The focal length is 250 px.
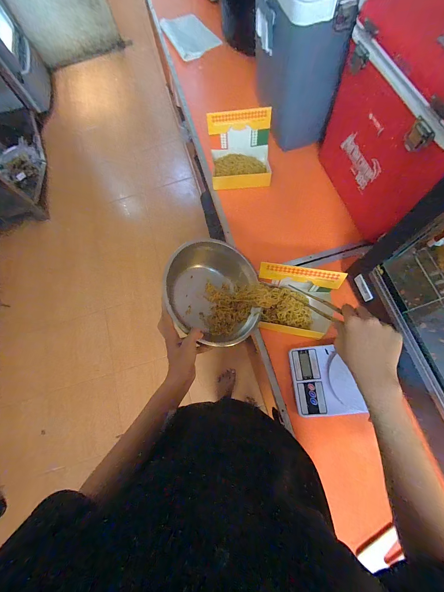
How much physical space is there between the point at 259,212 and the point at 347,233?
26.5 centimetres

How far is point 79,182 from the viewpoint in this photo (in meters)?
1.799

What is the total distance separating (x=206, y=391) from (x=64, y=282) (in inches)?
48.66

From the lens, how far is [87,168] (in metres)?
1.825

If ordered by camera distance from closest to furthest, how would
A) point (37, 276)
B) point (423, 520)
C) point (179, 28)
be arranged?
1. point (423, 520)
2. point (179, 28)
3. point (37, 276)

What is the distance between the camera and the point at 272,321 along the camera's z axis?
605mm

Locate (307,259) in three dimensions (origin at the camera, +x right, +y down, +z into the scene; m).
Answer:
(0.238, -0.102, 0.694)

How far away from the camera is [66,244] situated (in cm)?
180.2

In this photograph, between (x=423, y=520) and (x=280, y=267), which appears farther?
(x=280, y=267)

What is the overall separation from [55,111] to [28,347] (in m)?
1.979

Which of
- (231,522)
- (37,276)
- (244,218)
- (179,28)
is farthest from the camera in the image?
(37,276)

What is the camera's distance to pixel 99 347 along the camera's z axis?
58.28 inches

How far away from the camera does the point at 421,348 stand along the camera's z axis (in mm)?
467

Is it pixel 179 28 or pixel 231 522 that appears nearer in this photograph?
pixel 231 522

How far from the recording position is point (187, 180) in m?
1.807

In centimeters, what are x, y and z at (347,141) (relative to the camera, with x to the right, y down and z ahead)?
(31.0, -38.2, 61.4)

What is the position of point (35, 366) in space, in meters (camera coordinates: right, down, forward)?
(-1.105, 0.420, 1.475)

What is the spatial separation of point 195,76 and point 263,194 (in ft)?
2.174

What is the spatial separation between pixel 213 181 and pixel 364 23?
0.442 m

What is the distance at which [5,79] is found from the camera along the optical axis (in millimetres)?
1784

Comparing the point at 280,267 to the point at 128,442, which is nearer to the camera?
the point at 128,442

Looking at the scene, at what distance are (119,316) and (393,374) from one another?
58.69 inches

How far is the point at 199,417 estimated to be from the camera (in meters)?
0.524
